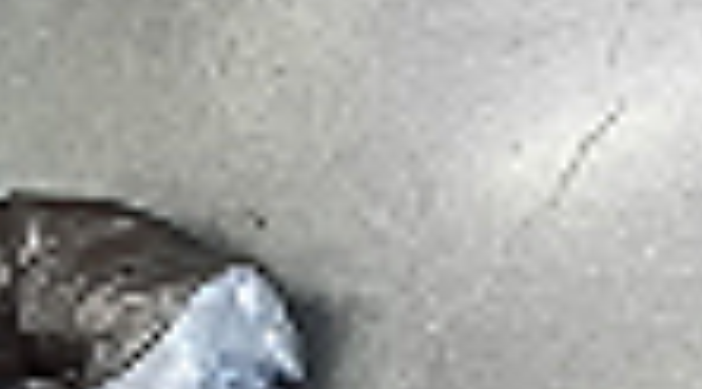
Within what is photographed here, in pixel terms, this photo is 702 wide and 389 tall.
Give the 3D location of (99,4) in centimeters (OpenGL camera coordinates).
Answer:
(-21.4, 16.4, -79.8)

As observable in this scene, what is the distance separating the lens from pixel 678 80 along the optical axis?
421mm

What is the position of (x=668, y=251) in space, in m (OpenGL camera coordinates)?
(0.159, -0.028, -0.413)

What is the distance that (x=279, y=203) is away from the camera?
0.61 metres

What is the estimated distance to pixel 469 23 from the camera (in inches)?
20.39

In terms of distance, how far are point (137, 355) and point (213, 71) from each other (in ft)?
0.79

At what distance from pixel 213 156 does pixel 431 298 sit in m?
0.23

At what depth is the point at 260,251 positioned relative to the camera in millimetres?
617

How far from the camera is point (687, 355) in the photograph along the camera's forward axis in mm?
398

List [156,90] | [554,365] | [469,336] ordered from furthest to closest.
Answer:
[156,90] → [469,336] → [554,365]

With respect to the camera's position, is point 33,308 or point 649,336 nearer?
point 649,336

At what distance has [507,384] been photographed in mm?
465

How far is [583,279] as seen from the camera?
1.453 ft

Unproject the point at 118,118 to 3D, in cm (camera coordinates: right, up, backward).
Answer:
(-19.0, 6.2, -75.7)

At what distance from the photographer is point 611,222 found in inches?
17.17

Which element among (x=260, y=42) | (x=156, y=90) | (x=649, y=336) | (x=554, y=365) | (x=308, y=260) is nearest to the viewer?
(x=649, y=336)

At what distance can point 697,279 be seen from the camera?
1.314 ft

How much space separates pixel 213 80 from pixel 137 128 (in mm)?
98

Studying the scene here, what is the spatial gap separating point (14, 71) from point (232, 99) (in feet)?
1.08

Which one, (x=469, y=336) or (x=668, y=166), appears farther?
(x=469, y=336)

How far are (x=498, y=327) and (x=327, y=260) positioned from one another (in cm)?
14.1

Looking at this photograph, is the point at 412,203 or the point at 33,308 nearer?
the point at 412,203

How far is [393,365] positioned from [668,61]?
24.1 centimetres
